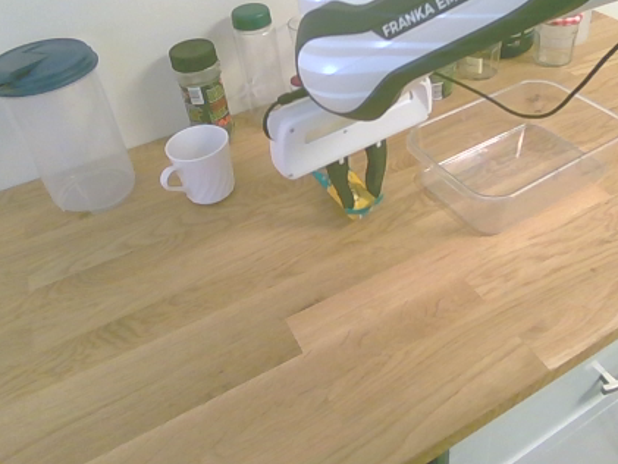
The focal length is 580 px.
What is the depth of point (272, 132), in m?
0.593
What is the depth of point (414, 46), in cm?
39.2
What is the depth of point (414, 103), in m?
0.665
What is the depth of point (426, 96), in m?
0.665
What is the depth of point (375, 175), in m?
0.700
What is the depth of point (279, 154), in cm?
60.3
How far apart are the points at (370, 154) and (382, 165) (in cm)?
2.3
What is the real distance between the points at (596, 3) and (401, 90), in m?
0.144
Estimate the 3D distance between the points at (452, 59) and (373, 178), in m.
0.336
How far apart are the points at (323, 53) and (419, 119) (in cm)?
27.1
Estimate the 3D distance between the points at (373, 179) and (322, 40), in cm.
30.3
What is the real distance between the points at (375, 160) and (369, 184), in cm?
4.8
